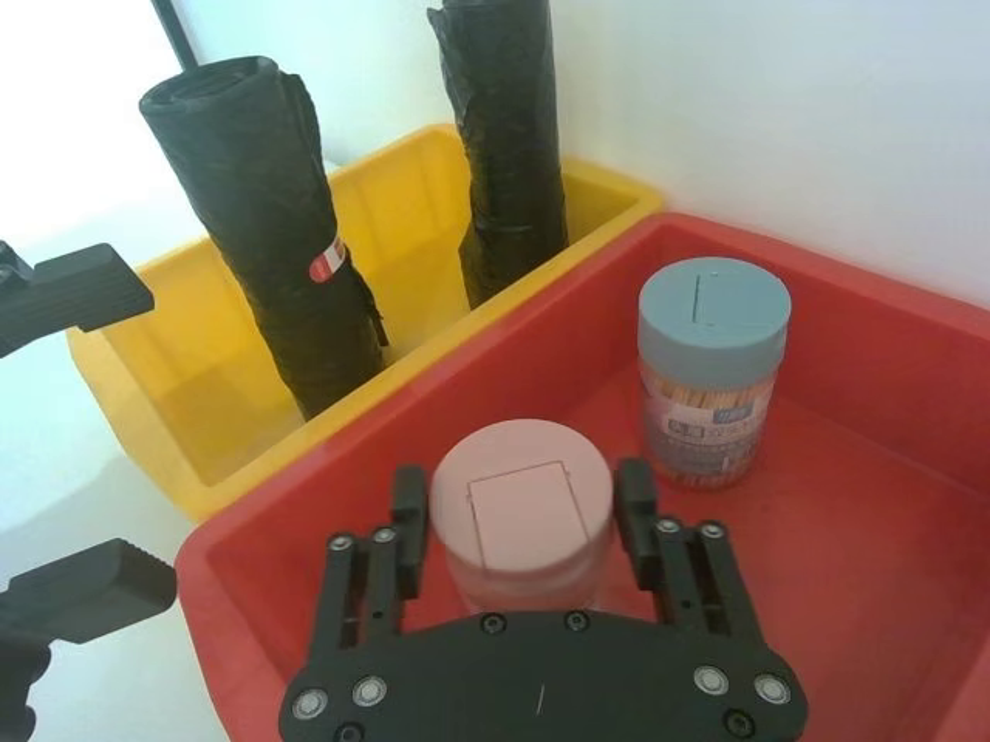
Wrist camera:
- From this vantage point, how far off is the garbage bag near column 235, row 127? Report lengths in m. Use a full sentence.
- The distance between the lens and the garbage bag near column 235, row 127 is 0.19 metres.
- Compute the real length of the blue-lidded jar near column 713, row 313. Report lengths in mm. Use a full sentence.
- Measured along its longest side, the blue-lidded jar near column 713, row 313 is about 89 millimetres.
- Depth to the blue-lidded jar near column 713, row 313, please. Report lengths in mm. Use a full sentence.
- The blue-lidded jar near column 713, row 313 sits 201 millimetres from the camera.
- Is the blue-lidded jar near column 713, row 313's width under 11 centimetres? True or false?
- true
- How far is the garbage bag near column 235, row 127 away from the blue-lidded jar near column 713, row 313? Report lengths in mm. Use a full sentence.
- Going straight from the garbage bag near column 235, row 127 to the blue-lidded jar near column 713, row 313 covers 165 millimetres.
